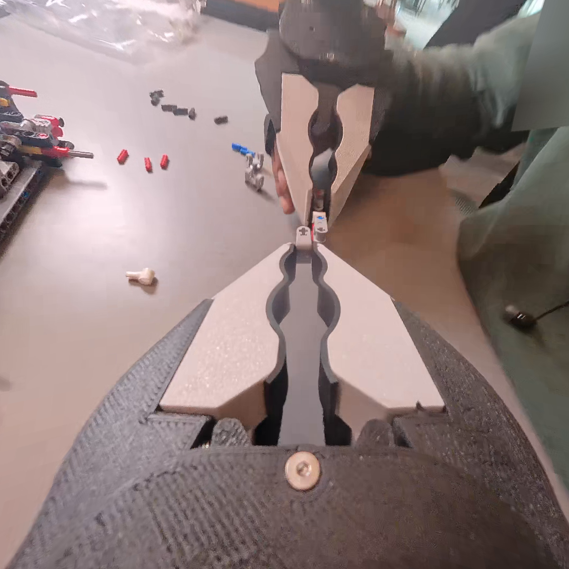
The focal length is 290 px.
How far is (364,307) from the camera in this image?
0.092 metres

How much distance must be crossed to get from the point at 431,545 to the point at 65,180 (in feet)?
0.962

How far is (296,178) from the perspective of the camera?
186 millimetres

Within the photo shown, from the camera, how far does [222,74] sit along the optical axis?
0.397 meters

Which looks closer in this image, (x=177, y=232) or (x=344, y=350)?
(x=344, y=350)

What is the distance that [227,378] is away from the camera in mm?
72

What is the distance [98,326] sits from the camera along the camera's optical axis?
173mm

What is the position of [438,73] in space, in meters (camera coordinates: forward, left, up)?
(0.280, -0.161, 0.219)

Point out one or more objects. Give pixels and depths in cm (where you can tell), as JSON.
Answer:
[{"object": "grey table", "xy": [184, 227], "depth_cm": 22.7}, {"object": "tan connector", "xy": [142, 275], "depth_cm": 18.9}, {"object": "opened clear bag", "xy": [84, 4]}]

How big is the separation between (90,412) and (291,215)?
0.633 feet

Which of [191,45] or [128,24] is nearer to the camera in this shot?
[128,24]

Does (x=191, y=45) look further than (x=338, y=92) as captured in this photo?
Yes

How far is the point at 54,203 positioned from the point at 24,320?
9.6 cm

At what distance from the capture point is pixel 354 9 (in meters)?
0.186

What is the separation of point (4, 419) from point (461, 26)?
1.431 metres

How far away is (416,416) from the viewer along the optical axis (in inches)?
2.45

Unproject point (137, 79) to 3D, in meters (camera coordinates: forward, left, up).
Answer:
(0.344, 0.171, 0.242)

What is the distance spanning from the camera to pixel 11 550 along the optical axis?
120 mm
